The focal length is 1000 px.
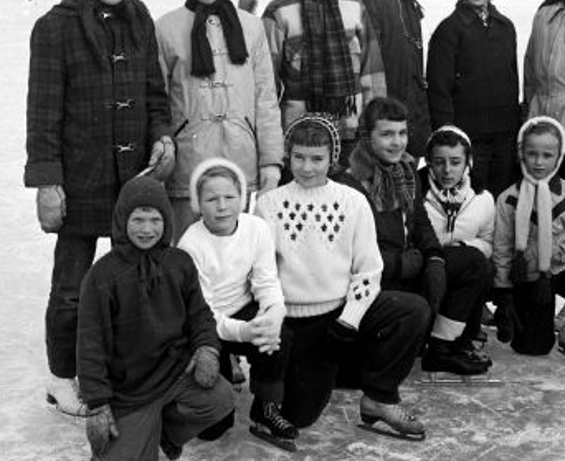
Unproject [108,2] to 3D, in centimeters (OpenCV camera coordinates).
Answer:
(-60, -78, 346)

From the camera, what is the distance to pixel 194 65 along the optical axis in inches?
143

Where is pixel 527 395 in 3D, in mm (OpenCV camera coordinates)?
(941, 634, 3806)

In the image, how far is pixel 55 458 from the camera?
335 centimetres

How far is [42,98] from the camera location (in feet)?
11.3

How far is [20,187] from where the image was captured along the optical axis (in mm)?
7331

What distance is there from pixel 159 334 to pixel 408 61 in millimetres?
1754

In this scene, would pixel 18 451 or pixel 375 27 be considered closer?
pixel 18 451

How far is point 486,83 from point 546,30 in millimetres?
394

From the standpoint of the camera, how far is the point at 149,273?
3204 mm

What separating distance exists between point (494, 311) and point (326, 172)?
53.9 inches

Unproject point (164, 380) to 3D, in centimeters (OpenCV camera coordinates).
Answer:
(-38, 48, 322)

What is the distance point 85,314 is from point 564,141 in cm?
207

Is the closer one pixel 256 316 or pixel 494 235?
pixel 256 316

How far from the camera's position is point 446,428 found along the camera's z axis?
3.53 metres

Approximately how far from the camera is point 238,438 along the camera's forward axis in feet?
11.4

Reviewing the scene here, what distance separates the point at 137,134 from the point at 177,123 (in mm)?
215

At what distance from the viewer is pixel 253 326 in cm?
331

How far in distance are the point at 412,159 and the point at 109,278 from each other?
132 cm

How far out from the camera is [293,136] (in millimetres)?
3505

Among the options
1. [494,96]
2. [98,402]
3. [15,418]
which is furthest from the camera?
[494,96]

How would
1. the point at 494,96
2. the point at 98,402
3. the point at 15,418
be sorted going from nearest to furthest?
1. the point at 98,402
2. the point at 15,418
3. the point at 494,96

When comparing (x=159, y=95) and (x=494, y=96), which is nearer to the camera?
(x=159, y=95)
